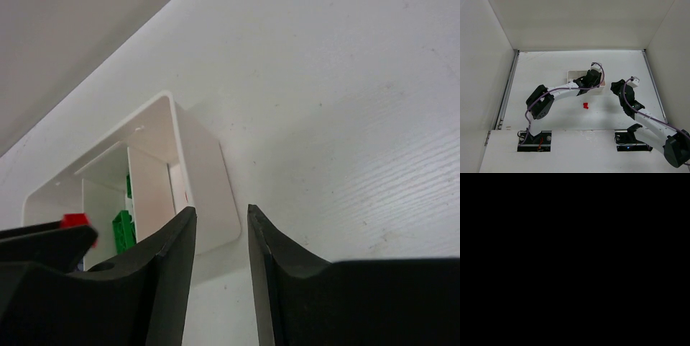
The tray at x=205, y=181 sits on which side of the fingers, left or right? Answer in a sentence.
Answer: Measured against the claw, the tray at x=205, y=181 lies left.
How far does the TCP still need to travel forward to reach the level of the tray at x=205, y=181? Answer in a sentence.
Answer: The gripper's remaining advance to be level with the tray at x=205, y=181 is 0.074 m.
